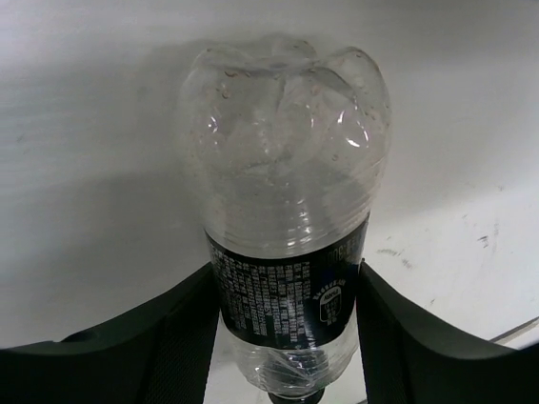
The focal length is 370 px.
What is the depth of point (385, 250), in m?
0.210
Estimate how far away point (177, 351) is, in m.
0.097
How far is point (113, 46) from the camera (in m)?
0.107
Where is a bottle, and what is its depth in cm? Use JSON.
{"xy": [287, 97], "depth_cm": 11.5}
